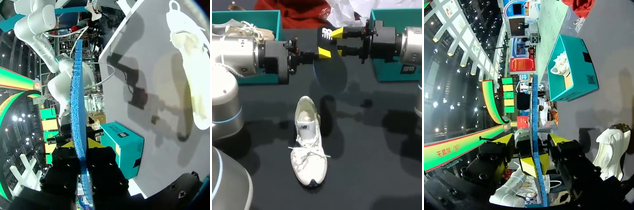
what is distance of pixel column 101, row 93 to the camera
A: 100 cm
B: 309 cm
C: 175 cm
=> B
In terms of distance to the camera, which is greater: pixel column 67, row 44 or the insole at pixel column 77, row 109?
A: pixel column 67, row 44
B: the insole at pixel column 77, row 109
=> A
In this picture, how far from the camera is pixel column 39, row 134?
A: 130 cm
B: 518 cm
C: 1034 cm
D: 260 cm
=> B
